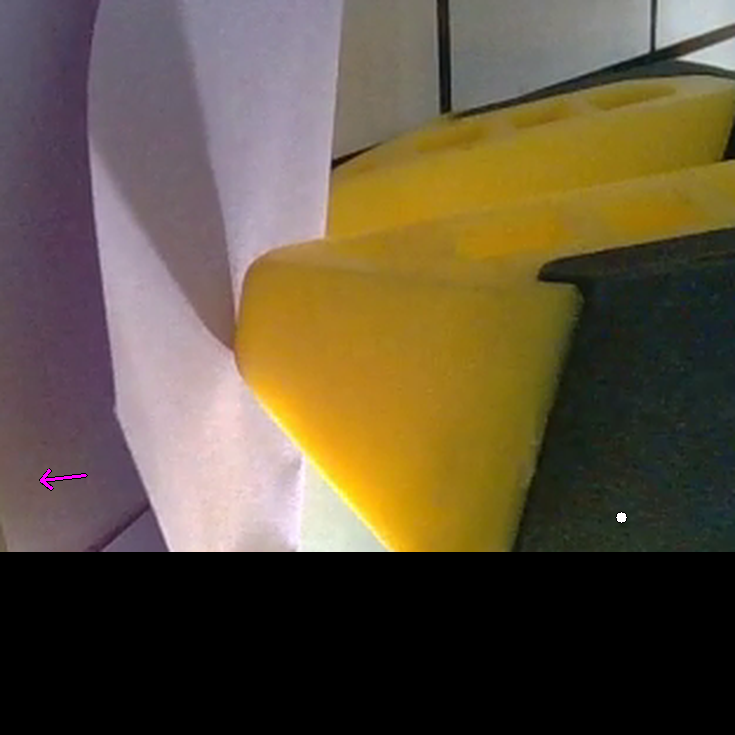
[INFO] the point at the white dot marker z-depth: 0.084 metres
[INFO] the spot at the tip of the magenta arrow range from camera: 0.097 metres
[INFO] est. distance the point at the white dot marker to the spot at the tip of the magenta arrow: 0.059 metres
